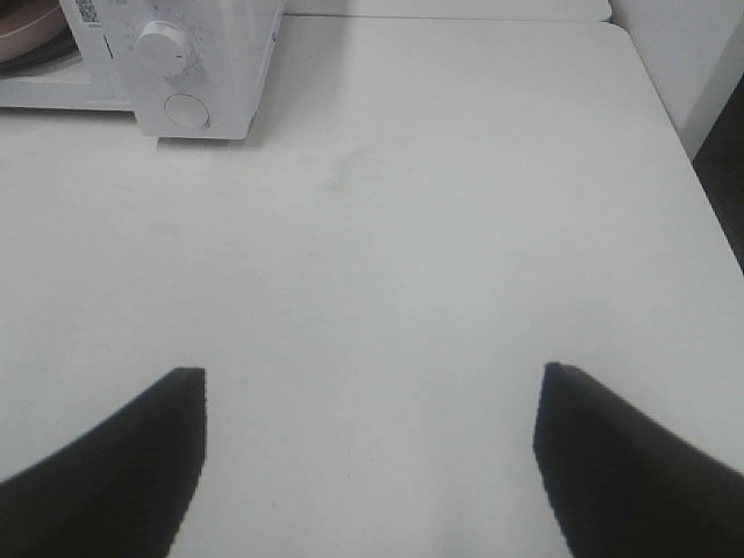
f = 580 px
Depth-wise, along the approach, the microwave seen at (199, 59) lies in front of the fingers by 0.38 m.
The vertical component of the microwave seen at (199, 59)'s offset from the gripper axis, in the wrist image, is 0.05 m up.
